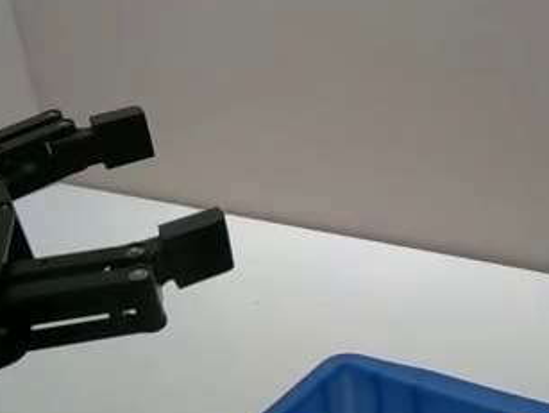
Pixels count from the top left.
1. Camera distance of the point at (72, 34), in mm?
approximately 815 millimetres
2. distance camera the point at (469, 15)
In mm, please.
approximately 524 millimetres
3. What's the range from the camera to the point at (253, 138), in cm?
approximately 70.9 centimetres
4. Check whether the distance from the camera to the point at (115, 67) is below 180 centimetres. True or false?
true
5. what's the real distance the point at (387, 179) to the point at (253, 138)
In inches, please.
approximately 6.0 inches
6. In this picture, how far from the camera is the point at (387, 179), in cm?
approximately 62.6 centimetres
